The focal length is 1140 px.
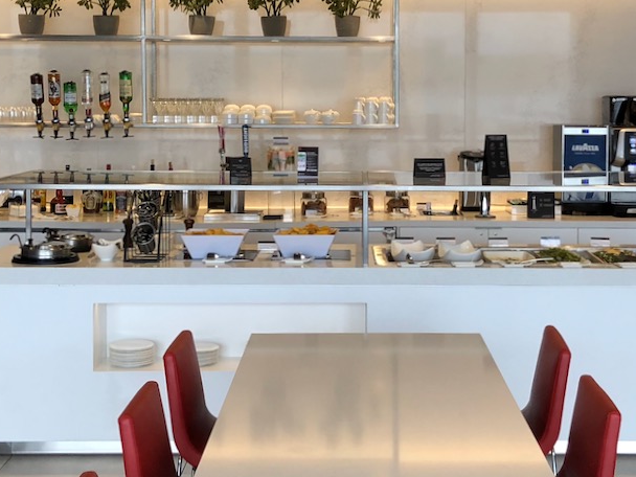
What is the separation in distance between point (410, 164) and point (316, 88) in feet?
2.68

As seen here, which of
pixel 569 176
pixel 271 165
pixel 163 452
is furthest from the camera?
pixel 271 165

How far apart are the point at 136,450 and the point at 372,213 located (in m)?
4.17

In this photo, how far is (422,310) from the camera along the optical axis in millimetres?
5076

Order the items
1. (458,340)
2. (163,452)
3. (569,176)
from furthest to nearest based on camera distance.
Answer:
(569,176), (458,340), (163,452)

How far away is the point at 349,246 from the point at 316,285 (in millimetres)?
605

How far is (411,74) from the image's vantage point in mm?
7629

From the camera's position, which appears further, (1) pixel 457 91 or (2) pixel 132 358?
(1) pixel 457 91

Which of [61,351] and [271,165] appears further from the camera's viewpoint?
[271,165]

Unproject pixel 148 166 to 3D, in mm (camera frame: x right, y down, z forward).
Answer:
(-1134, -484, 7635)

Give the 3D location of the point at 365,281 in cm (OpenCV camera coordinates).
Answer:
(21, 19, 506)

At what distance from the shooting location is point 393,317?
5080 millimetres

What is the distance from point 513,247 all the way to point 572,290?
1.89ft

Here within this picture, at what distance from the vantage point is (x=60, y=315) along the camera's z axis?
5132mm

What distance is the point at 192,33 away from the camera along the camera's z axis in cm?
728

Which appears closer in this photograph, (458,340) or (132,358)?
(458,340)

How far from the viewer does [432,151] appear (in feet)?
25.3

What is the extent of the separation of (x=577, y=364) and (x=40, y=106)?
392cm

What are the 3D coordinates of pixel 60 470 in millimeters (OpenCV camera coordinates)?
(-1127, 1010, 5115)

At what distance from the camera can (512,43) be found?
24.9 ft

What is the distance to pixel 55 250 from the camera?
5.26 m

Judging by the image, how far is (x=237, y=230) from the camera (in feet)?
17.5

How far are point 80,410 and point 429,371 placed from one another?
2.22 metres
